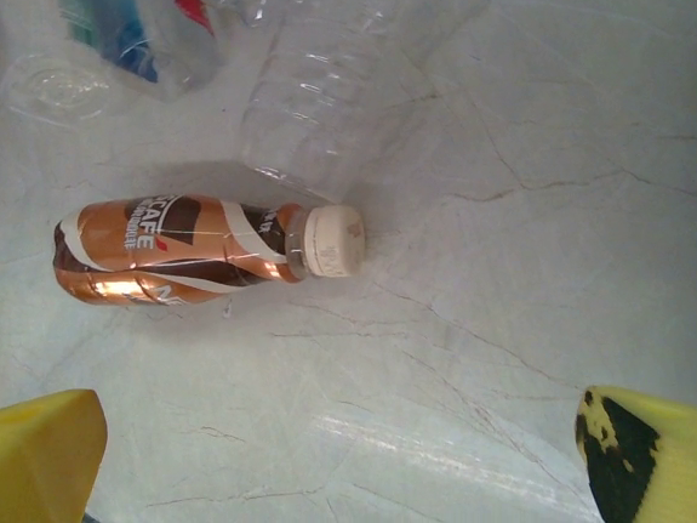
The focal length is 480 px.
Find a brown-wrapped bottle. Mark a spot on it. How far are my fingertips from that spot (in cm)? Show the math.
Where the fingertips would meet: pixel (338, 413), depth ~ 9.3 cm
Brown-wrapped bottle: pixel (180, 250), depth ~ 22.0 cm
Ahead = object depth - fingertip depth = 22.0 - 9.3 = 12.7 cm
Right of the fingertips ~ -7.2 cm
Down from the fingertips ~ -2.7 cm
Distance = sqrt(ahead**2 + right**2 + down**2) = sqrt(12.7**2 + (-7.2)**2 + (-2.7)**2) = 14.8 cm
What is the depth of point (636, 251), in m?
0.173
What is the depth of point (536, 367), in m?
0.189
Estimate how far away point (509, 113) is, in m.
0.198
